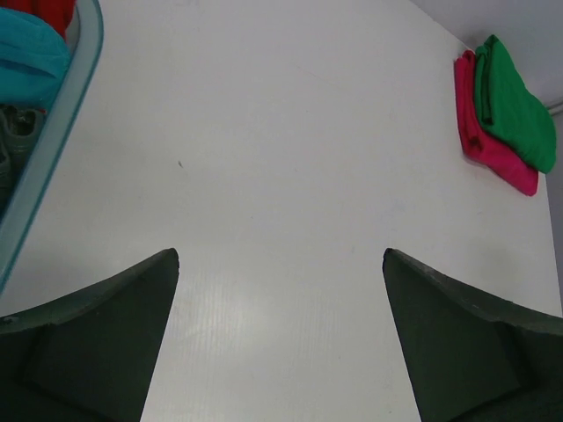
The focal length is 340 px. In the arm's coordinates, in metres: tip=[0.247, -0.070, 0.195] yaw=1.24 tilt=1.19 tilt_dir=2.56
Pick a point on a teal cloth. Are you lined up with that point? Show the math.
Teal cloth: at (33, 52)
Spot straight below the gripper: (169, 280)
Offset right in the image ~ -0.114 m
Offset up in the image ~ 0.128 m
Image right, in the arm's axes = (cos(yaw), sin(yaw)) = (cos(1.24), sin(1.24)) = (0.325, 0.946)
Image up, in the arm's axes = (-sin(yaw), cos(yaw)) = (-0.946, 0.325)
Move = offset right * image right + offset up * image up = -0.114 * (0.325, 0.946) + 0.128 * (-0.946, 0.325) = (-0.158, -0.066) m
Target = tip + move = (0.247, -0.070) + (-0.158, -0.066) = (0.089, -0.136) m
Length of the move = sqrt((-0.158)**2 + (-0.066)**2) = 0.171 m
Lined up (within 0.02 m)? 0.171 >= 0.02, so no
